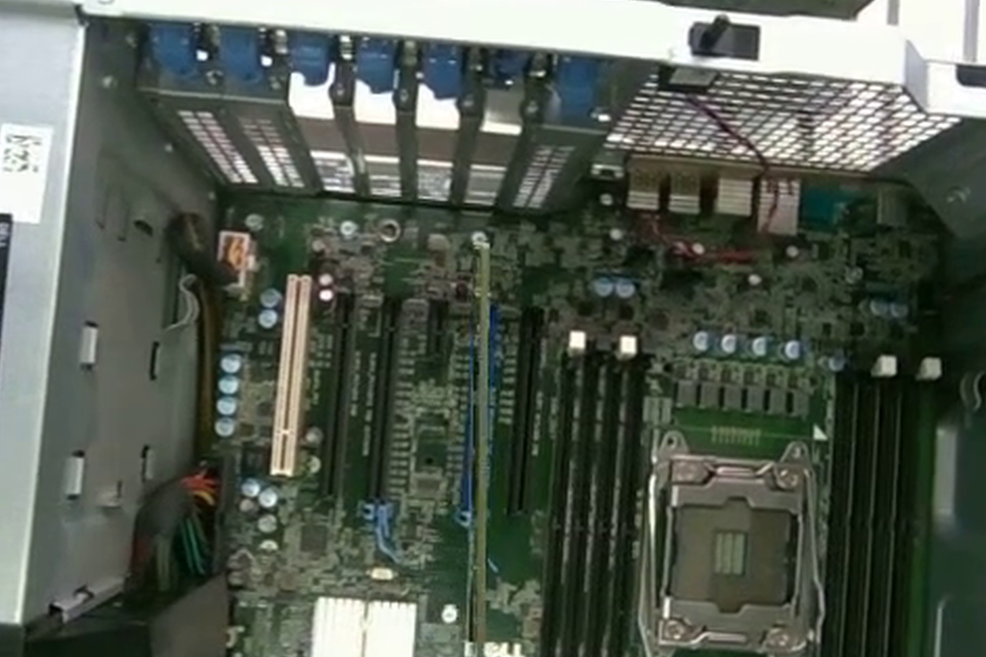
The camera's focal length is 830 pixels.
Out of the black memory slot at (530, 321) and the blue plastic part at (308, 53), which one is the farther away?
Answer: The black memory slot.
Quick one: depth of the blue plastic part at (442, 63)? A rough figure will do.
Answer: 0.24 meters.
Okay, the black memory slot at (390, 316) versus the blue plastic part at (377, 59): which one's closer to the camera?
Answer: The blue plastic part.
